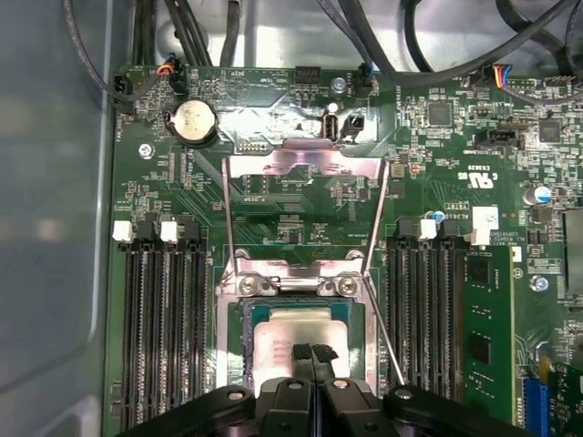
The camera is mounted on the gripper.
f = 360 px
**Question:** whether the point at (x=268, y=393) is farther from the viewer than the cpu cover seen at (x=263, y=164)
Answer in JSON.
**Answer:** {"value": false}

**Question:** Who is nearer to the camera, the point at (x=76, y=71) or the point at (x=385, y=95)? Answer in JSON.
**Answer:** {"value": "point at (x=76, y=71)"}

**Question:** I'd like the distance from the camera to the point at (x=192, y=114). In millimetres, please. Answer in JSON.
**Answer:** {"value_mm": 173}

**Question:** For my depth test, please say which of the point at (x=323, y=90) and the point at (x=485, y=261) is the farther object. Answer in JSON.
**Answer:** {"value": "point at (x=323, y=90)"}

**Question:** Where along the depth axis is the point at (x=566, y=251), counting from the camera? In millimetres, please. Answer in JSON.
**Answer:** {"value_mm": 181}

